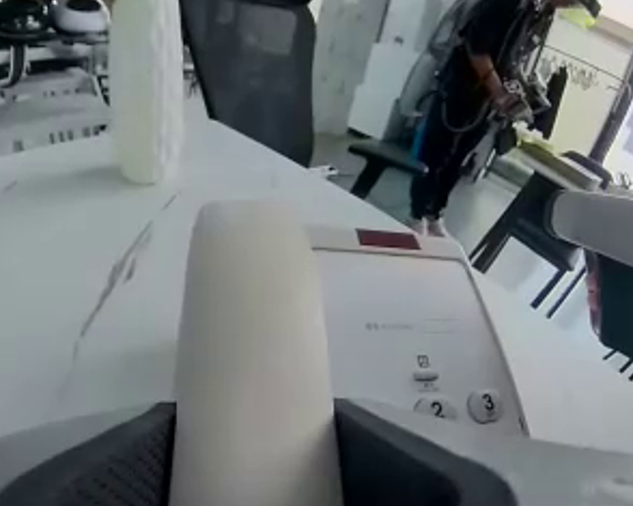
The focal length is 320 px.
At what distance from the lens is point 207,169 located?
0.353m

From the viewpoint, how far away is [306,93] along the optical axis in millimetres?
888

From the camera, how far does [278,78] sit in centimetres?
76.9

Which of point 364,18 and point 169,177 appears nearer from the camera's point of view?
point 169,177

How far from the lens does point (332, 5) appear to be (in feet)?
10.166

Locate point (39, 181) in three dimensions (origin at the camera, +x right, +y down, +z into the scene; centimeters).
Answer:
(-28.7, -7.4, 25.9)

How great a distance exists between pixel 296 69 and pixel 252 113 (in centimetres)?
21.7

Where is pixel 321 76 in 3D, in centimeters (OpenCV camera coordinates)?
(11.8, -208.1, 356.2)

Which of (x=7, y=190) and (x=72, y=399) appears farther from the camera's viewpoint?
(x=7, y=190)

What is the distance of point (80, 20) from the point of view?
3.286 ft

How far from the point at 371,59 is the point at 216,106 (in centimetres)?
323.0

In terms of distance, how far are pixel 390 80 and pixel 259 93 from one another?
9.756 ft

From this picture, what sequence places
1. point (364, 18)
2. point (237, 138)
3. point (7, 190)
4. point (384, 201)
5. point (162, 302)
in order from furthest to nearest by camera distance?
point (364, 18), point (384, 201), point (237, 138), point (7, 190), point (162, 302)

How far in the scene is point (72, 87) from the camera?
1566 millimetres

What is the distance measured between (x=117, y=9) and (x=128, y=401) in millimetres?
289

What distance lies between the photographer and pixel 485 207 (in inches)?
110.07

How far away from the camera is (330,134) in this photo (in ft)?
12.104

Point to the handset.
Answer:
(252, 332)
